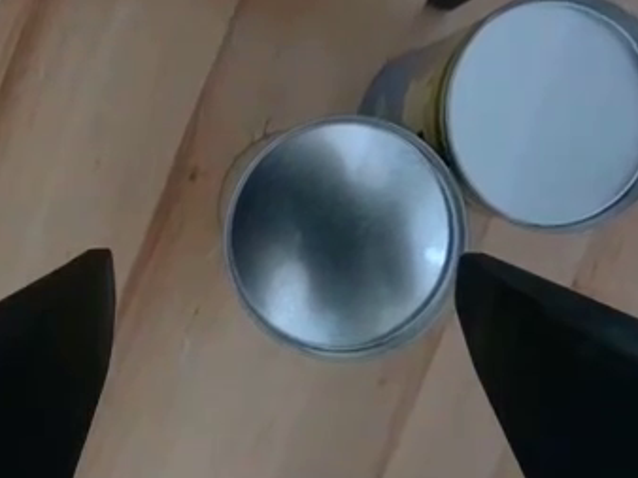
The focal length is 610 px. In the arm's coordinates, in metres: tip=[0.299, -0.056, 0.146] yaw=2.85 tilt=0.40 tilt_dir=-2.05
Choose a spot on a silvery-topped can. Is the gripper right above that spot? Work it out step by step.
Silvery-topped can: at (344, 233)
Spot straight below the gripper: (262, 256)
Gap right in the image ≈ 0.023 m
Gap up in the image ≈ 0.006 m
Image right, in the arm's axes = (cos(yaw), sin(yaw)) = (cos(2.85), sin(2.85)) = (-0.958, 0.287)
Image up, in the arm's axes = (-sin(yaw), cos(yaw)) = (-0.287, -0.958)
Move = gap right × image right + gap up × image up = 0.023 × (-0.958, 0.287) + 0.006 × (-0.287, -0.958) = (-0.024, 0.001) m
New position = tip + move = (0.299, -0.056) + (-0.024, 0.001) = (0.275, -0.055) m
Distance to move = √((-0.024)² + 0.001²) = 0.024 m
Lined up (within 0.02 m)? 0.024 ≥ 0.02, so no
